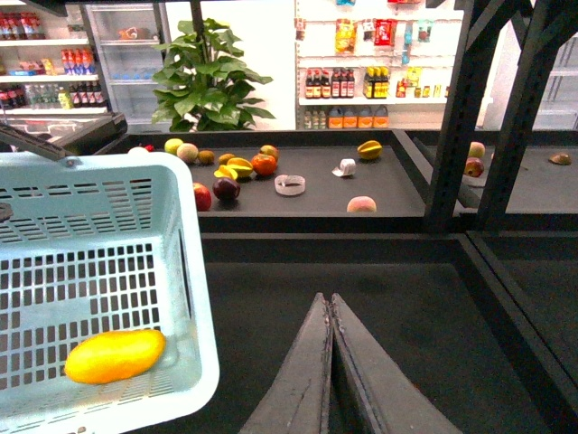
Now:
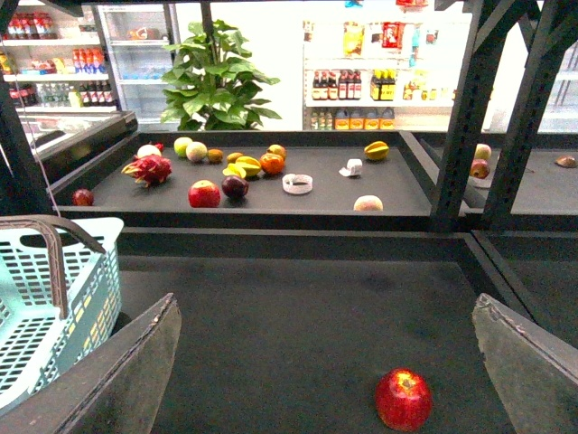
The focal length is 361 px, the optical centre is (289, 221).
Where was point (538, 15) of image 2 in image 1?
[531, 13]
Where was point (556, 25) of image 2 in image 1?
[549, 23]
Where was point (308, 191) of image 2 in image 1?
[301, 192]
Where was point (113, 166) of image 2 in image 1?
hidden
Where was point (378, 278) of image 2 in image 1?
[372, 281]
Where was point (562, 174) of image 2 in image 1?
[556, 172]
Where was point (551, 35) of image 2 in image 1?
[544, 33]
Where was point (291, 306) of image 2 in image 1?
[283, 312]
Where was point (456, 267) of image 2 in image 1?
[451, 269]
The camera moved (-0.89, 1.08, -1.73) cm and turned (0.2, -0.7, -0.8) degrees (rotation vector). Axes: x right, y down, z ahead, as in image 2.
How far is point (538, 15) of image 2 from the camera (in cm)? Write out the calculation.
Match in image 1: (531, 13)
Lens distortion: small
Corrected for the turn = (531, 13) rotated by (-0.2, 0.7, 0.8) degrees = (540, 16)
Shift in x = 540 − 538 = 2 px, too small to triangulate
Depth by eye ≈ 74.3 cm
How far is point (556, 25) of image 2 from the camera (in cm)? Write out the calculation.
Match in image 1: (549, 23)
Lens distortion: small
Corrected for the turn = (549, 23) rotated by (-0.2, 0.7, 0.8) degrees = (558, 27)
Shift in x = 558 − 556 = 2 px, too small to triangulate
Depth by eye ≈ 64.6 cm
